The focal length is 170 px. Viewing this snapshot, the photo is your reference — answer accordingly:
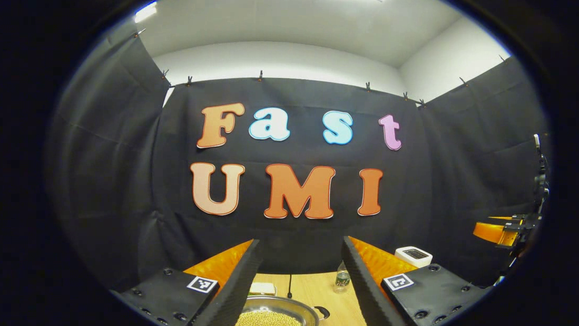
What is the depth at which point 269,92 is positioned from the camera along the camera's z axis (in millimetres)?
1026

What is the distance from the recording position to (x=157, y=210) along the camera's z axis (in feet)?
2.374

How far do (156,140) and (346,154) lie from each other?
119.6cm

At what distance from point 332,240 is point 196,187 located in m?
0.818

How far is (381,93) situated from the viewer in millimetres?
1105

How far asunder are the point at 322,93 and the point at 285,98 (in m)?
0.264

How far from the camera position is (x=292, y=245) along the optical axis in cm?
78.8

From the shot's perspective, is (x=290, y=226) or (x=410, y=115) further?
(x=410, y=115)

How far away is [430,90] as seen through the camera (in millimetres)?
1166

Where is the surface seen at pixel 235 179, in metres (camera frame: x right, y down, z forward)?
(-0.291, 0.099, 0.865)

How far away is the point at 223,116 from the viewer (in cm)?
96.9

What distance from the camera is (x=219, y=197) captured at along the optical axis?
0.842m

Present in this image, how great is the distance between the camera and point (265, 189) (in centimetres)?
86.4

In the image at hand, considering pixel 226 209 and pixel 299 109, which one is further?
pixel 299 109

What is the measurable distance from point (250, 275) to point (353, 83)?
1.491 meters

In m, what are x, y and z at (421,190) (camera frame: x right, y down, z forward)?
(0.919, 0.210, 0.897)
